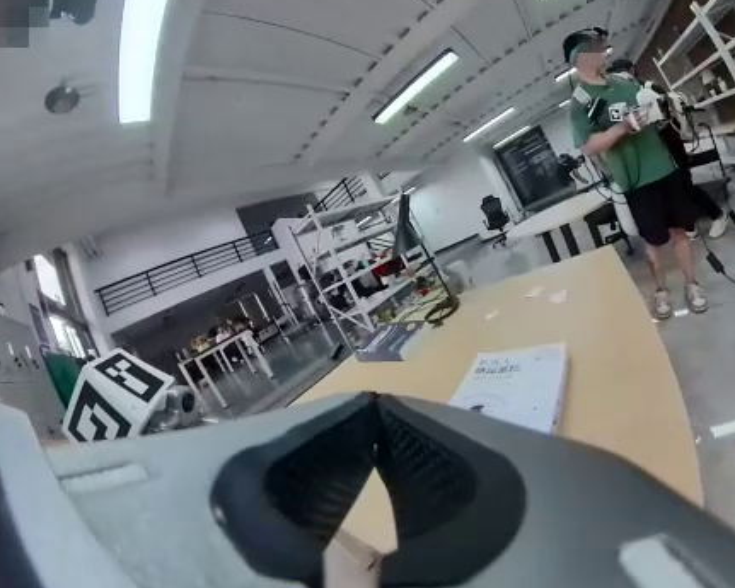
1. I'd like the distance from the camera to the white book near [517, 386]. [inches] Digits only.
15.5
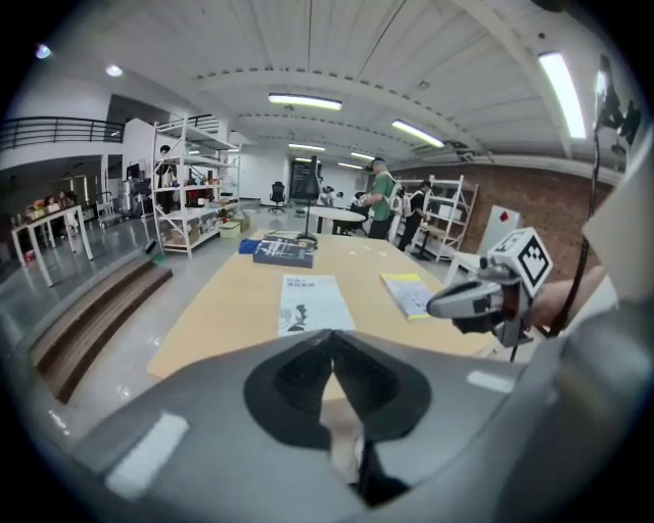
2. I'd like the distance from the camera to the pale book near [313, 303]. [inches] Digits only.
17.2
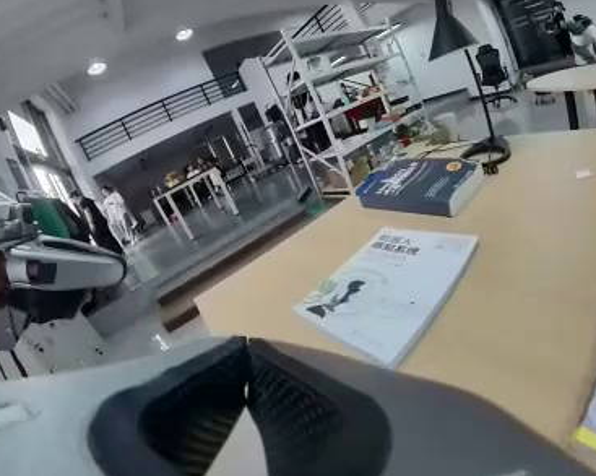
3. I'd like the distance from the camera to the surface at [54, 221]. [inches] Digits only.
66.4
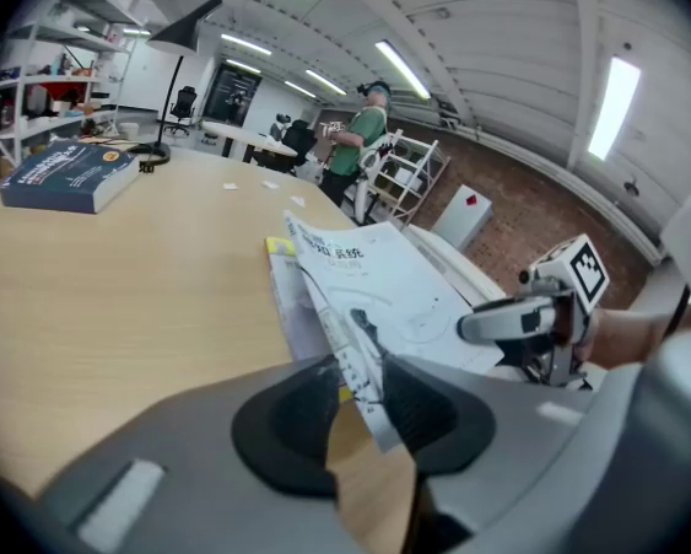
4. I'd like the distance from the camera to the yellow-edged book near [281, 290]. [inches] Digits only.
8.8
